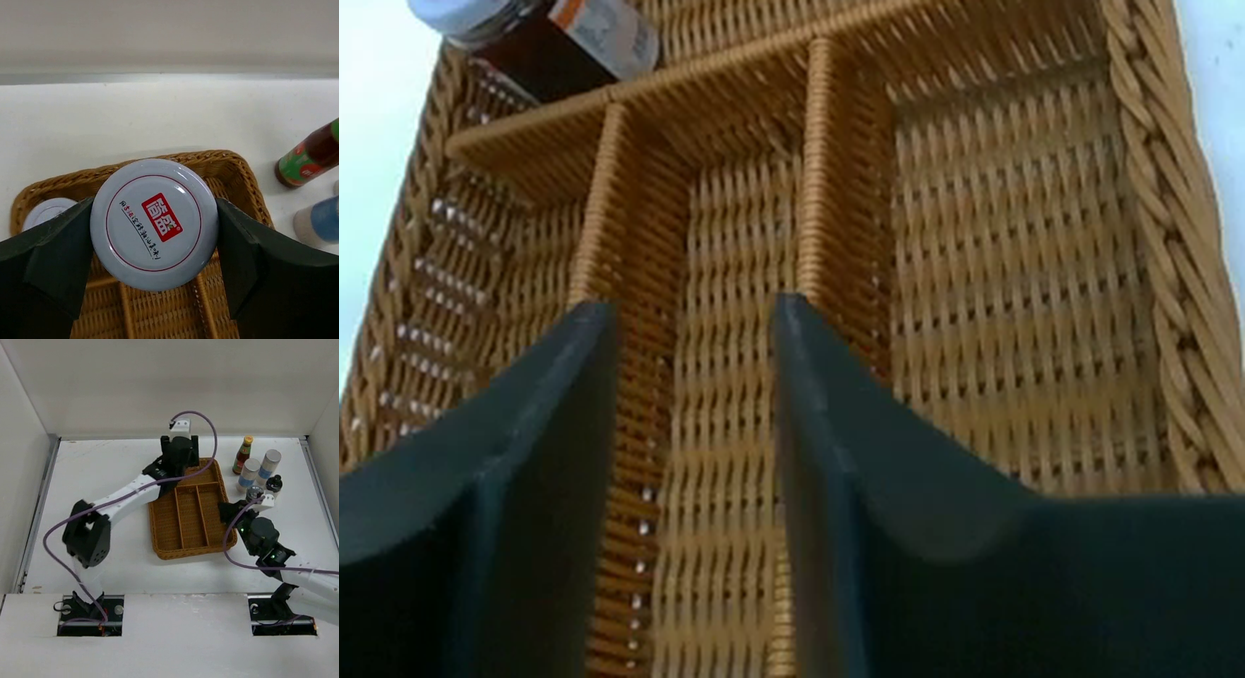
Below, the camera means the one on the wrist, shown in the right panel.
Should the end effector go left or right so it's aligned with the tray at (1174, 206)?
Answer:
I'd say right.
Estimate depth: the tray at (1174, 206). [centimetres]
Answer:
It's 23.9 centimeters away.
